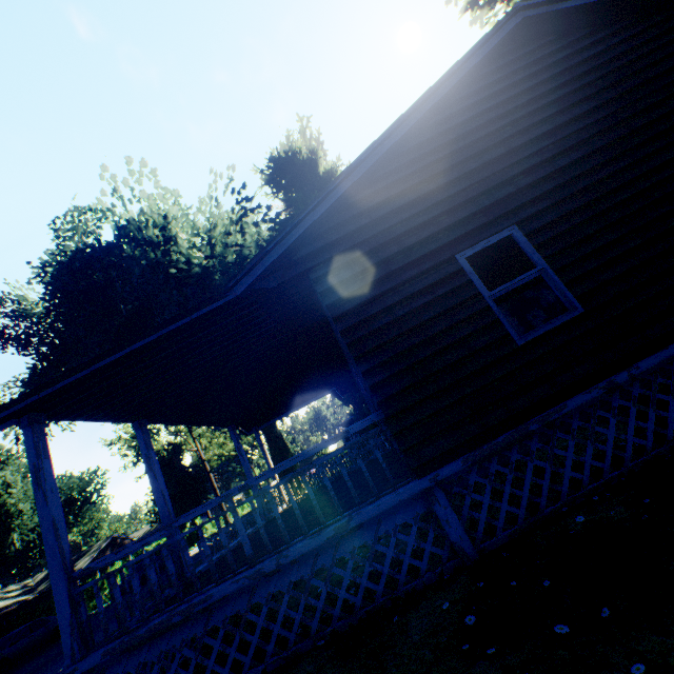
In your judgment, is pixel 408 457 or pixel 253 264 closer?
pixel 408 457

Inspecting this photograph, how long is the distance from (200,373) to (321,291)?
3411 millimetres

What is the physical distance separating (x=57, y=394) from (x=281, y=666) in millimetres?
4638

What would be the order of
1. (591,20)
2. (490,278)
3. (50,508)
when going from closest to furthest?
(50,508) → (591,20) → (490,278)

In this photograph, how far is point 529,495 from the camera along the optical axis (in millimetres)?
4215

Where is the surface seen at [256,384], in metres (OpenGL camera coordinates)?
(-2.26, -1.34, -9.44)

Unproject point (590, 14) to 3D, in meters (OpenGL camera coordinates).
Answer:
(4.32, 5.51, -5.75)

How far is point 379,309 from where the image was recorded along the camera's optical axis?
16.5ft

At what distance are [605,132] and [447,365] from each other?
4.64 metres

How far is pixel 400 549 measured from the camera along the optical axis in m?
5.66

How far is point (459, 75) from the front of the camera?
5379 millimetres

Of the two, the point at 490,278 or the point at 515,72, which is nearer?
the point at 515,72

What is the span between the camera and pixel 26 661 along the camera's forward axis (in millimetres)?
17438

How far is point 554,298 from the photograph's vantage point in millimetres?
14742

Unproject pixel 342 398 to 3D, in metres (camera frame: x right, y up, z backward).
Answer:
(0.32, -3.45, -18.89)

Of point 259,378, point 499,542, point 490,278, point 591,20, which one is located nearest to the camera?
point 499,542

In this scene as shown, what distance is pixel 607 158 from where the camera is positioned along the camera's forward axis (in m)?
5.25

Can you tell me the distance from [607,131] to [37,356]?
36160 millimetres

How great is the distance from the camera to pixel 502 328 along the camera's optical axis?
4.72 m

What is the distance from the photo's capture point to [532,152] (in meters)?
5.43

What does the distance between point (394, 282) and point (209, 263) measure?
1974cm

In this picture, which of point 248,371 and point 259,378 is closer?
point 248,371

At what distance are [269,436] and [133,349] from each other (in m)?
27.2
